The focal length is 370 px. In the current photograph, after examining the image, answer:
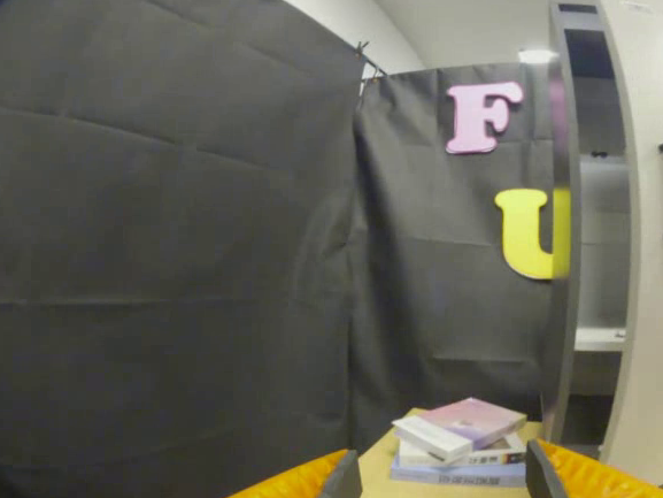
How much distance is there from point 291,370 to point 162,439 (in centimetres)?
45.6

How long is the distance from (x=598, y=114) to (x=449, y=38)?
10.689 feet

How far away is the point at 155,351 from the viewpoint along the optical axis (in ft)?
2.414

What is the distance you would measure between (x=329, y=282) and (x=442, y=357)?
0.436m

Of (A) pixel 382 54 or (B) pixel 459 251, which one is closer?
(B) pixel 459 251

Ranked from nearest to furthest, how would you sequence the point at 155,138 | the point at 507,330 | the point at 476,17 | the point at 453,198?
the point at 155,138 < the point at 507,330 < the point at 453,198 < the point at 476,17

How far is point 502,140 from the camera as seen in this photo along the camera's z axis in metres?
1.129

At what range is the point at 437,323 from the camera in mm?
1042

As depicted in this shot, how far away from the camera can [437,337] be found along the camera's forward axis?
3.389 ft

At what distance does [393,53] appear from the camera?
9.873 ft

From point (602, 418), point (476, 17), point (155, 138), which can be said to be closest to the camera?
point (602, 418)

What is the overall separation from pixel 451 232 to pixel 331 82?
851 millimetres

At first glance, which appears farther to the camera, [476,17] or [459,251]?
[476,17]

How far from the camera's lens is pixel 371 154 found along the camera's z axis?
131.8cm

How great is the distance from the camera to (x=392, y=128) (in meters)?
1.356

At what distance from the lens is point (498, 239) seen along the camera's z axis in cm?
102.2

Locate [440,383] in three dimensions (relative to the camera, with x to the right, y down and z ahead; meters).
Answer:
(0.310, 0.464, 1.001)

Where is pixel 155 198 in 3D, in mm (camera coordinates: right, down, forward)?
(-419, -130, 782)

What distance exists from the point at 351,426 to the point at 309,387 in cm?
25.5

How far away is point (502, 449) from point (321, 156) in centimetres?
112.4

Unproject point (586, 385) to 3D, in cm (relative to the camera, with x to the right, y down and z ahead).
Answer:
(52.8, 34.5, 59.6)

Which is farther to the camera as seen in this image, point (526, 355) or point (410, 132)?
point (410, 132)

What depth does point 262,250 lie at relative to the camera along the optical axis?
101.7 centimetres
